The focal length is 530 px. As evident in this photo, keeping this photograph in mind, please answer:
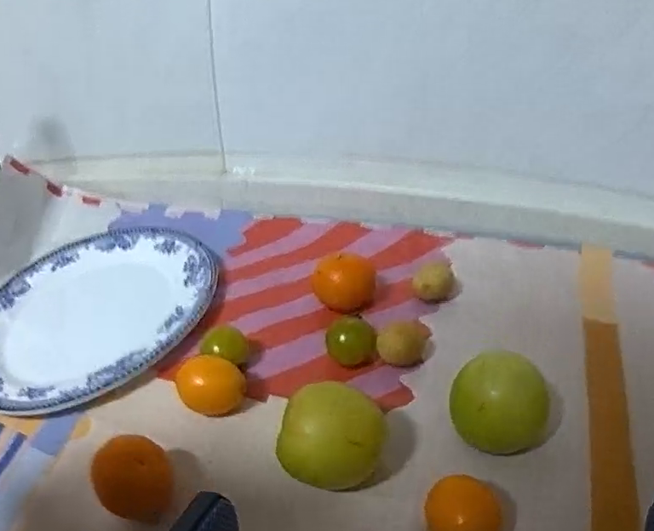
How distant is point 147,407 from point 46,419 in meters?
0.073

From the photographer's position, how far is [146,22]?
42.4 centimetres

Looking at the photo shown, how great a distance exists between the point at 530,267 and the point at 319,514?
0.790 feet

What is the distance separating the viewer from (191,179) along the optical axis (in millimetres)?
476

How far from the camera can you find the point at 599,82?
321 millimetres

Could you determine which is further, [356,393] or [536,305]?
[536,305]

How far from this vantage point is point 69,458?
260mm

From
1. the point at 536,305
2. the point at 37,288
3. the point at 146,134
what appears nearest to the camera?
the point at 536,305

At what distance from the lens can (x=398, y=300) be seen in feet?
1.167

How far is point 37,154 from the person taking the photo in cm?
55.4

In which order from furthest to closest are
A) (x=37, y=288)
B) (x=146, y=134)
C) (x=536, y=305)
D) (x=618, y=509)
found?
(x=146, y=134) > (x=37, y=288) > (x=536, y=305) > (x=618, y=509)

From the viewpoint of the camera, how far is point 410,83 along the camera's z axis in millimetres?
377

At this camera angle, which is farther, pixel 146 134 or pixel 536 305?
pixel 146 134

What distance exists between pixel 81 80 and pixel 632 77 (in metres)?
0.499

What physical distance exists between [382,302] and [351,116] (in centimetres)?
15.6

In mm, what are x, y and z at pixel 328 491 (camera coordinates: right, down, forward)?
(-2, 105, 230)

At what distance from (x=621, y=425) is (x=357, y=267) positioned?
0.188 metres

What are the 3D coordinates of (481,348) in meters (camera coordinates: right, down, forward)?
(0.093, 0.050, 0.306)

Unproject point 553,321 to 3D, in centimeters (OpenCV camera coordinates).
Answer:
(14.8, 3.5, 32.1)

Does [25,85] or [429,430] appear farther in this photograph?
[25,85]

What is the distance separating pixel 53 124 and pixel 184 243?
25.9 centimetres

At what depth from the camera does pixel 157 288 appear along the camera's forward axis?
1.282 feet

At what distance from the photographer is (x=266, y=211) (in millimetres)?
463
